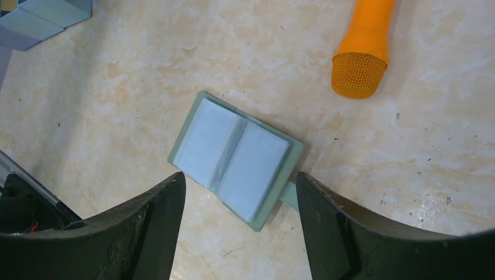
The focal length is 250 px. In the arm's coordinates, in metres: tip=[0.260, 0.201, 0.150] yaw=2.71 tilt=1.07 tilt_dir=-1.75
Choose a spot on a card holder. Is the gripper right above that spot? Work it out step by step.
Card holder: at (233, 157)
Going straight down, the gripper lands at: (291, 177)
Offset right in the picture ≈ -0.066 m
Offset up in the picture ≈ 0.022 m
Picture right, in the arm's axes = (cos(yaw), sin(yaw)) = (cos(2.71), sin(2.71)) = (-0.908, 0.418)
Picture up, in the arm's axes = (-sin(yaw), cos(yaw)) = (-0.418, -0.908)
Move = offset right × picture right + offset up × picture up = -0.066 × (-0.908, 0.418) + 0.022 × (-0.418, -0.908) = (0.051, -0.048) m
Goal = tip + move = (0.260, 0.201) + (0.051, -0.048) = (0.311, 0.153) m
Distance to move = √(0.051² + (-0.048)²) = 0.070 m
Lined up (within 0.02 m)? 0.070 ≥ 0.02, so no
